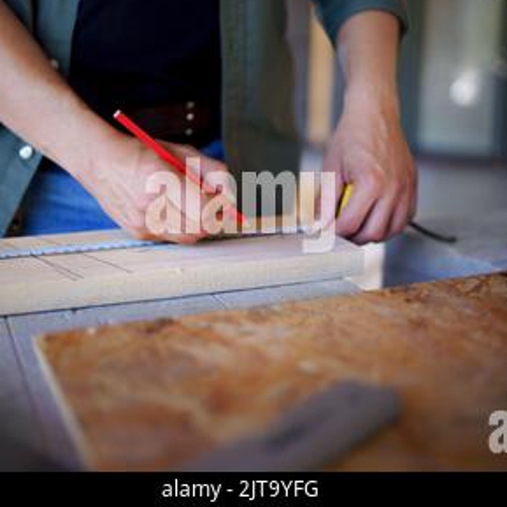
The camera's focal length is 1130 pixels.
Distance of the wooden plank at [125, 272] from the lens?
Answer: 99.0 centimeters.
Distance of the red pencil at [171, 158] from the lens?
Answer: 109.8 centimeters.
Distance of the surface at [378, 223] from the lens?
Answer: 118.7 centimeters.
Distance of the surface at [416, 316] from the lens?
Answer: 89.9 centimeters.
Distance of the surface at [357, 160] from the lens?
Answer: 121.4 centimeters.
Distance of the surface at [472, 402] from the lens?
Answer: 78.4 centimeters.
